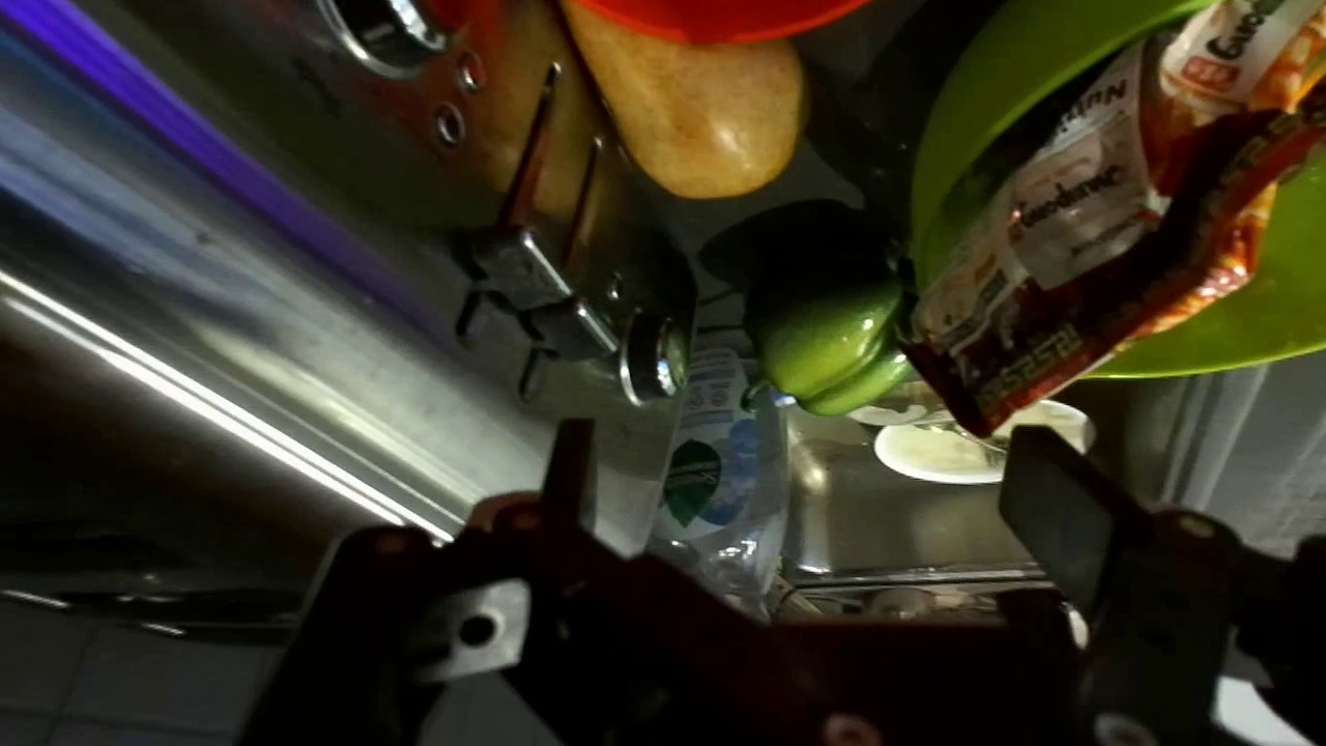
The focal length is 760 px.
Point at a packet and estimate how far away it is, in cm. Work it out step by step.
Position in the image: (1112, 239)
Edges: (1051, 134), (1233, 290)
Apparent size = √((1233 − 1051)² + (290 − 134)²) = 240 px
Real size ≈ 5.5 cm
Distance from the camera = focal length × real size / apparent size = 760 × 5.5 / 240 = 17.4 cm
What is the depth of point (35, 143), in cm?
11.9
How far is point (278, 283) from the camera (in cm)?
15.7
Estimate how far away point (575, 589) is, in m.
0.094
